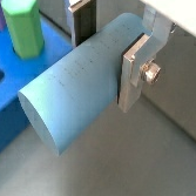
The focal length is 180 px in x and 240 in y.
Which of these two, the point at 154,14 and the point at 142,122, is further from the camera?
the point at 142,122

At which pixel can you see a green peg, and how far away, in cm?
[23, 20], 21.5 cm

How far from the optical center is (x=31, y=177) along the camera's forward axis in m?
0.217

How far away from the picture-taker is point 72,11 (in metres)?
0.125

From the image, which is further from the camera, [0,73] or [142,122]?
[142,122]

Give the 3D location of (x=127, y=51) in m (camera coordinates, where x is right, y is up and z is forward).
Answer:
(0.017, 0.020, 0.108)

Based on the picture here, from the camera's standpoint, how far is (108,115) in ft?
0.877

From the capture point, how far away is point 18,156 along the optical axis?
230 mm

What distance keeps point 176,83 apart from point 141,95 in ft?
0.175

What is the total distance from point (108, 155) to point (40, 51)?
140 millimetres

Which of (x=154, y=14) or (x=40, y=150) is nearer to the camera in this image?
(x=154, y=14)

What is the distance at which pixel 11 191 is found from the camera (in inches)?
8.18

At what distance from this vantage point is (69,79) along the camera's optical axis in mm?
109

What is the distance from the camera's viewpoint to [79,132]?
0.363ft

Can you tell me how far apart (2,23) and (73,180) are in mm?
198

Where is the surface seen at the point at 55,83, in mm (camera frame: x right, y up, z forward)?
(-24, 6, 106)

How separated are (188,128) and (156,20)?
0.186 metres

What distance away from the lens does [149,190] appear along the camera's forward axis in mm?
216
